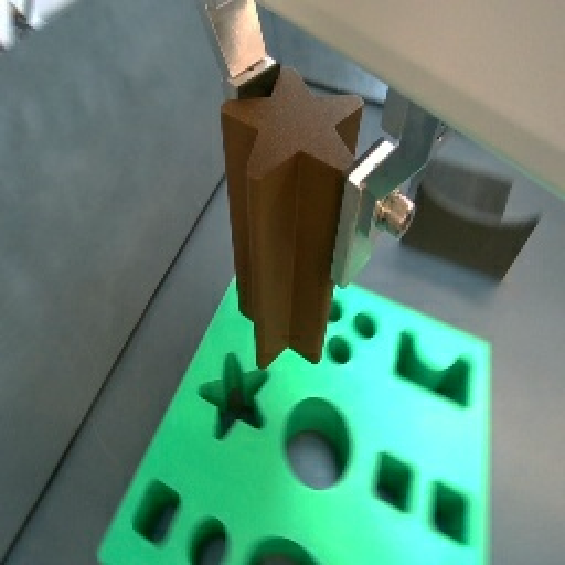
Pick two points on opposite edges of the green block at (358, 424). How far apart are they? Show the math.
Physical size ≈ 24.9 cm
Opposite edges: (162, 424), (488, 424)
Apparent size = 488 - 162 = 326 px
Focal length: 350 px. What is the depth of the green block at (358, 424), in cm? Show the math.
Depth = focal length × physical size / apparent size = 350 × 24.9 / 326 = 26.7 cm
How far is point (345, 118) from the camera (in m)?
0.127
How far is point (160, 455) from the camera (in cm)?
24.6
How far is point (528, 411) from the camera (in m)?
0.322
